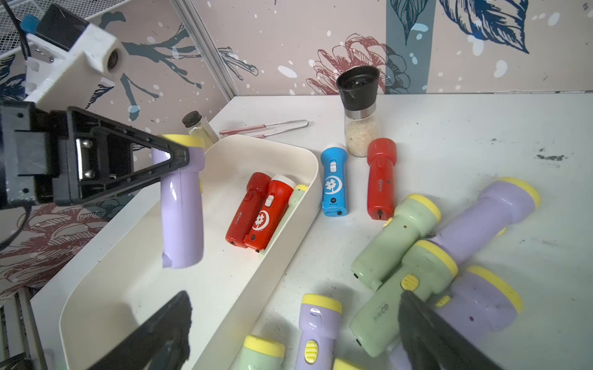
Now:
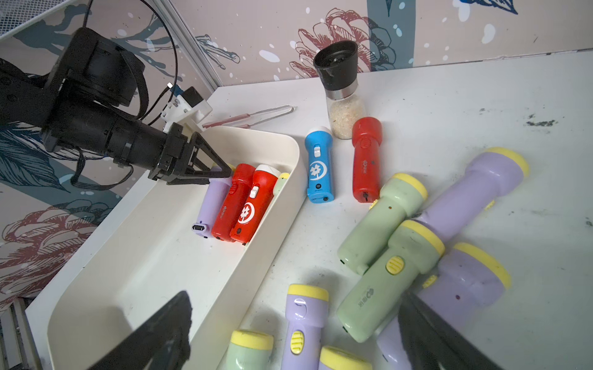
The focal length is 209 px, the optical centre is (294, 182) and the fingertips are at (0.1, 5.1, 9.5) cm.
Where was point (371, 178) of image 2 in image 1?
[386, 196]
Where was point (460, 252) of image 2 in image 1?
[474, 275]
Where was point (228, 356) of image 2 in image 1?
[241, 360]
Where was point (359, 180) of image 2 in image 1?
[374, 198]
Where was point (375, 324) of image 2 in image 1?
[389, 340]
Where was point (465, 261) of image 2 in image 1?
[479, 284]
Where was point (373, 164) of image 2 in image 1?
[388, 183]
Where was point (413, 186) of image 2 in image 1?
[428, 207]
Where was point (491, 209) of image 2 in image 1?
[503, 236]
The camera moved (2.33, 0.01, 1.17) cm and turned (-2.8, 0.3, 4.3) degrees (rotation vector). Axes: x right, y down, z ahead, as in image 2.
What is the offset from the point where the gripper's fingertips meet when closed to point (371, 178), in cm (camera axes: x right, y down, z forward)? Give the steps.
In image 1: (386, 196)
Lens distortion: small
Without the rotation = (386, 196) rotated by (2.8, -0.3, -4.3) degrees = (385, 179)
Shift in x = 385 - 371 = 14 px
Pixels from centre = 385 - 294 = 91 px
Depth = (focal length * move right - pixels from centre * move ahead) / shift = (209 * 2.33 - 91 * 1.17) / 14 = (486.97 - 106.47) / 14 = 380.5 / 14 = 27.2 cm
Right of the camera = (x - centre x) * depth / focal length = (371 - 294) * 27.2 / 209 = 10.0 cm
Down from the camera = (y - centre y) * depth / focal length = (178 - 182) * 27.2 / 209 = -0.5 cm
Offset = (right, down, depth) - fingertips = (10.0, -0.5, 27.2) - (0.1, 5.1, 9.5) = (9.9, -5.6, 17.7) cm
Is that point where the fingertips would close? no
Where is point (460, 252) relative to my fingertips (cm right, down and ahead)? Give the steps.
In image 1: (474, 275)
Lens distortion: small
Without the rotation = (474, 275) rotated by (2.8, -0.3, -4.3) degrees = (475, 249)
Shift in x = 475 - 460 = 15 px
Pixels from centre = 475 - 294 = 181 px
Depth = (focal length * move right - pixels from centre * move ahead) / shift = (209 * 2.33 - 181 * 1.17) / 15 = (486.97 - 211.77) / 15 = 275.2 / 15 = 18.3 cm
Right of the camera ≈ 14.6 cm
Down from the camera ≈ 5.7 cm
Offset = (right, down, depth) - fingertips = (14.6, 5.7, 18.3) - (0.1, 5.1, 9.5) = (14.5, 0.6, 8.8) cm
Is that point where the fingertips would close? no
